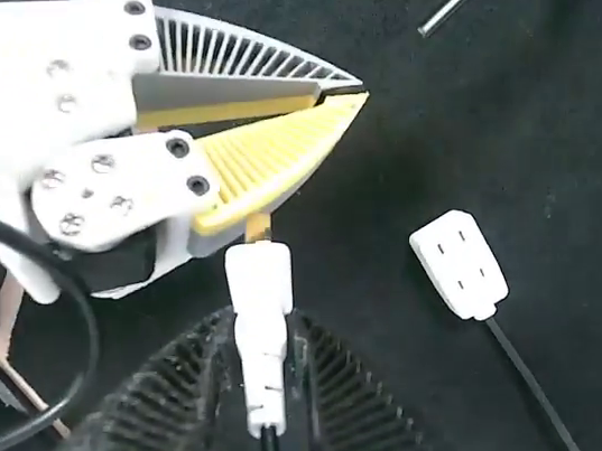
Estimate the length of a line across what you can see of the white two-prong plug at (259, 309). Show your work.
Real size ~ 4.8 cm
Edges: (257, 242), (265, 426)
Apparent size = sqrt((265 - 257)**2 + (426 - 242)**2) = 184 px
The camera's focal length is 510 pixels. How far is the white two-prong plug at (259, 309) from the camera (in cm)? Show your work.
Distance from the camera = focal length * real size / apparent size = 510 * 4.8 / 184 = 13.3 cm
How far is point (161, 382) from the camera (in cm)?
10.2
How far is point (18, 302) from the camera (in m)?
0.26
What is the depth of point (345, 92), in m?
0.15
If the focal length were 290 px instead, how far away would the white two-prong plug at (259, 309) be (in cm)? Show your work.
Distance from the camera = focal length * real size / apparent size = 290 * 4.8 / 184 = 7.6 cm
